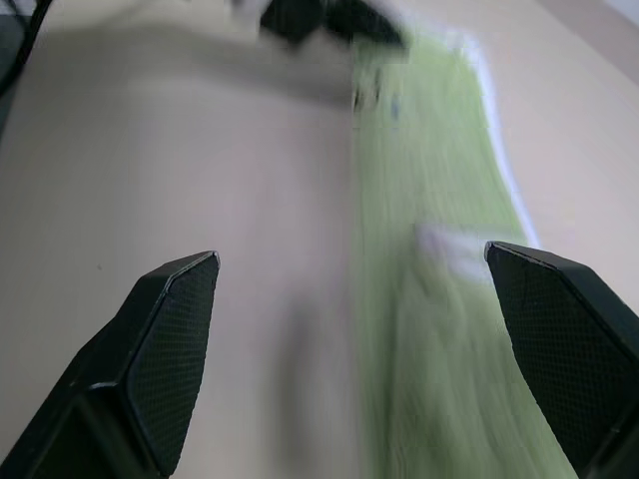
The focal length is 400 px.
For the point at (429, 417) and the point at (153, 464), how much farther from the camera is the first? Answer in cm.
The depth offset of the point at (429, 417) relative to the point at (153, 464) is 7.8 cm.
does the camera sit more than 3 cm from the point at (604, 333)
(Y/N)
Y
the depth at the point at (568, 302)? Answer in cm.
In camera coordinates, the point at (568, 302) has a depth of 6.8 cm.
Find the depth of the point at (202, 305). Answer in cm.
From the viewpoint of this photo, the point at (202, 305) is 8.7 cm away.
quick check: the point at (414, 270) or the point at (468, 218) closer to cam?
Between the point at (414, 270) and the point at (468, 218), the one that comes first in depth is the point at (414, 270).
